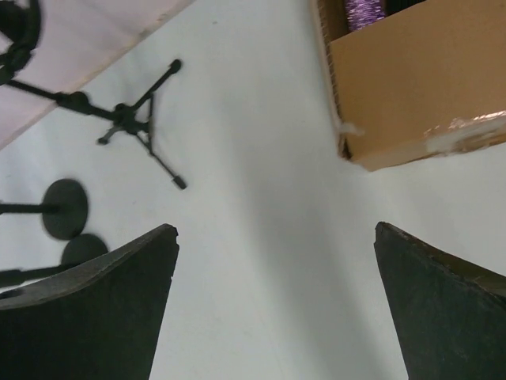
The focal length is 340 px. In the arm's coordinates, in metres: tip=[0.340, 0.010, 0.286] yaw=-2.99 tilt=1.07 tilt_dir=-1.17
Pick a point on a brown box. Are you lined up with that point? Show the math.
Brown box: pixel (460, 87)
Spot straight below the gripper: (371, 233)
Error right in the picture ≈ 0.089 m
Error up in the picture ≈ 0.108 m
Picture right, in the arm's axes = (cos(yaw), sin(yaw)) = (cos(-2.99), sin(-2.99)) = (-0.989, -0.151)
Picture up, in the arm's axes = (-sin(yaw), cos(yaw)) = (0.151, -0.989)
Move = error right · picture right + error up · picture up = 0.089 · (-0.989, -0.151) + 0.108 · (0.151, -0.989) = (-0.072, -0.120) m
Target = tip + move = (0.340, 0.010) + (-0.072, -0.120) = (0.268, -0.110) m
Length of the move = √((-0.072)² + (-0.120)²) = 0.140 m
Lined up (within 0.02 m)? 0.140 ≥ 0.02, so no
